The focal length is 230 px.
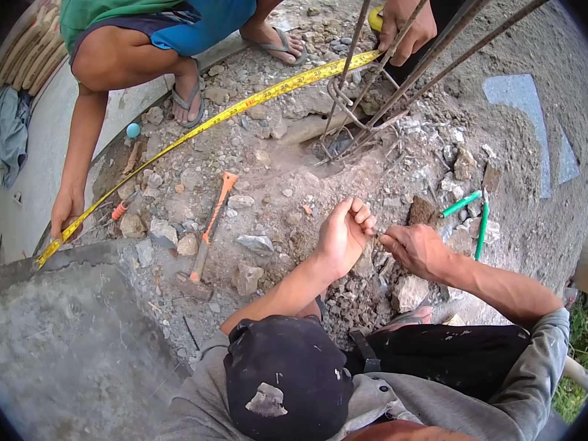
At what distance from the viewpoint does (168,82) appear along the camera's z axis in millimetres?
621

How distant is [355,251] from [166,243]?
53.2 cm

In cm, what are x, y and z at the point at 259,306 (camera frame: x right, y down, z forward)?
(-5.7, 14.2, 35.1)

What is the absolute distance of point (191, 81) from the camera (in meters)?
0.549

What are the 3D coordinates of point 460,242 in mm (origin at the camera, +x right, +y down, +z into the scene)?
(441, 58, 477)

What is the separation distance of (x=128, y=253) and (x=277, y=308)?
0.668 metres

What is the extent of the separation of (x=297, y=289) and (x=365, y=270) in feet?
0.888

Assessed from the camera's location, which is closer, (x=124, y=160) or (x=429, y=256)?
(x=429, y=256)

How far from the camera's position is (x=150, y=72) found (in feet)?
1.090

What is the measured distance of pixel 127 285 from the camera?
1.931ft

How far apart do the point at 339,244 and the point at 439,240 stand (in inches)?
6.81

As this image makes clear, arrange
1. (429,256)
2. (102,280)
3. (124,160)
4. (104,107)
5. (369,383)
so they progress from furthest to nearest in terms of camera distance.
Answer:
(124,160) → (102,280) → (104,107) → (429,256) → (369,383)

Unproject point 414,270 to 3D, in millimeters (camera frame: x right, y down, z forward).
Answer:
(190, 78, 313)

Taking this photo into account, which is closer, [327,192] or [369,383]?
[369,383]

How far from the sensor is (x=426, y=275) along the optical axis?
0.303 meters

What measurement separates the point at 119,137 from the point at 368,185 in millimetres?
952

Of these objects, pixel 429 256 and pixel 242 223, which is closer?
pixel 429 256

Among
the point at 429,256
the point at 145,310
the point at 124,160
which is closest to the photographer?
the point at 429,256

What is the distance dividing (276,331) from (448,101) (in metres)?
0.763

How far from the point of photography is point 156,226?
588 millimetres

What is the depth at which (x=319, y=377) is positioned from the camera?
0.450 feet

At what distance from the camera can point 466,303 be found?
0.550 m

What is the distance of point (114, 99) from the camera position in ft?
2.127
